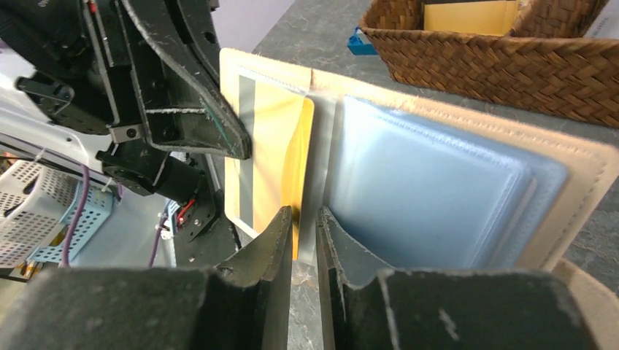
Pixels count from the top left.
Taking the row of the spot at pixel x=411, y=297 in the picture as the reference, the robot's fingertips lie above it.
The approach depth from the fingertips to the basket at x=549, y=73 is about 9.3 centimetres.
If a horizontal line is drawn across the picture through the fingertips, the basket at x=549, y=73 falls above it.
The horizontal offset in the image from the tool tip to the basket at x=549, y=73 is 15.4 centimetres right.
